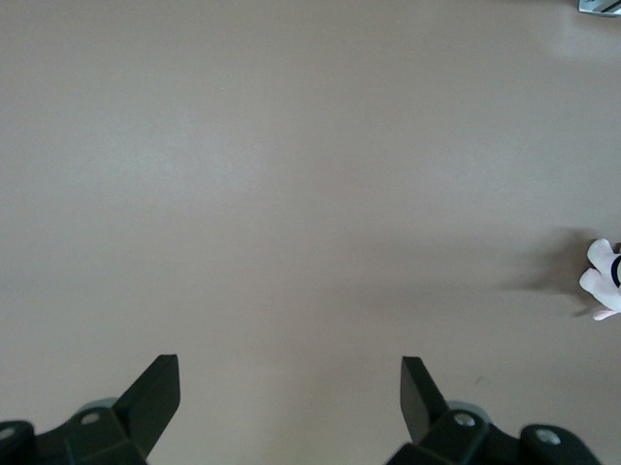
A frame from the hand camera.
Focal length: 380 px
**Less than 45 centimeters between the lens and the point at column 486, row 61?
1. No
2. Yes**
1. No

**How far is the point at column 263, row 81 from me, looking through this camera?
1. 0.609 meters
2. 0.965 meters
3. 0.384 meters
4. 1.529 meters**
1. 0.609 meters

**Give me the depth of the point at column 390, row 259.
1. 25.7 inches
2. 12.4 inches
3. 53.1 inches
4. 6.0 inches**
1. 25.7 inches

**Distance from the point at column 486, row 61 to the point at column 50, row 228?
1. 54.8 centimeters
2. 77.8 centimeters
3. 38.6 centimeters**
2. 77.8 centimeters

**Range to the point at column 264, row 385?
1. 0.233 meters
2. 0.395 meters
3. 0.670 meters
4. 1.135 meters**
3. 0.670 meters

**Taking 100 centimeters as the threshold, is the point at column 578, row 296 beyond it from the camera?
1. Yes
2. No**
2. No

